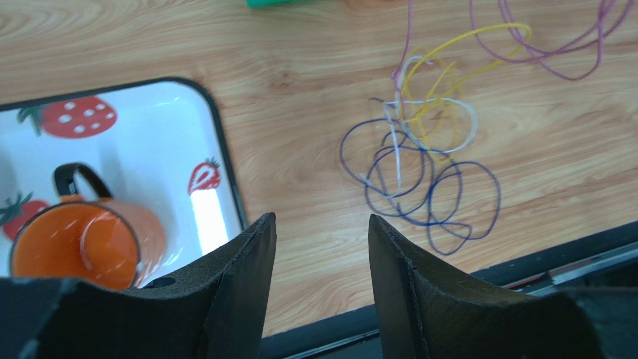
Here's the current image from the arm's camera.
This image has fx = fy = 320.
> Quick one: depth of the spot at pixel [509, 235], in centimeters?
approx. 41.9 centimeters
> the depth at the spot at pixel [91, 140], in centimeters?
approx. 32.0 centimeters
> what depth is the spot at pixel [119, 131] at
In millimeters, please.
approx. 325 millimeters
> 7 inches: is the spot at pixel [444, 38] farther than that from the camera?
yep
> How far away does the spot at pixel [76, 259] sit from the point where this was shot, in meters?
approx. 0.299 meters
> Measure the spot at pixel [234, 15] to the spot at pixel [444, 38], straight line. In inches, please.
approx. 10.2 inches
